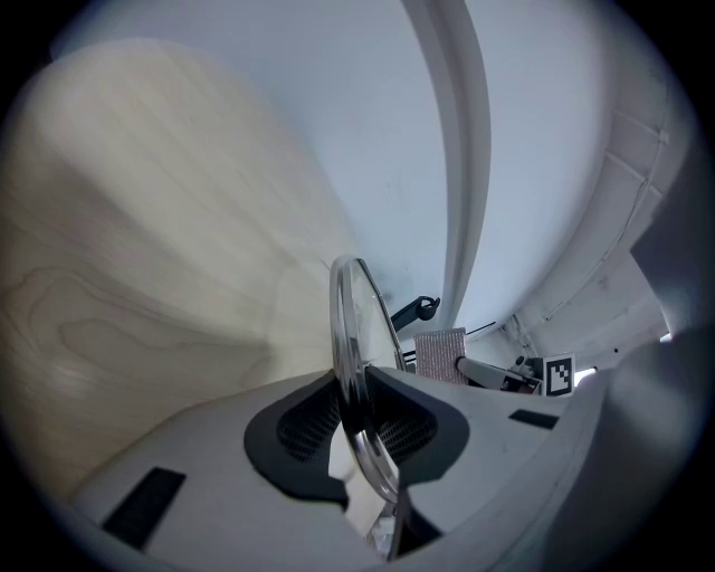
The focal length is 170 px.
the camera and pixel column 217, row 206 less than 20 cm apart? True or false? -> True
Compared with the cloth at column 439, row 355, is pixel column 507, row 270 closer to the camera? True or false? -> False
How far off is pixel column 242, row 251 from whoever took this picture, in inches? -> 4.9
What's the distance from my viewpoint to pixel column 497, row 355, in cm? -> 289.5
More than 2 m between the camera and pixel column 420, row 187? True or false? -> False
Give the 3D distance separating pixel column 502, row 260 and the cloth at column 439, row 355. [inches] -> 56.5
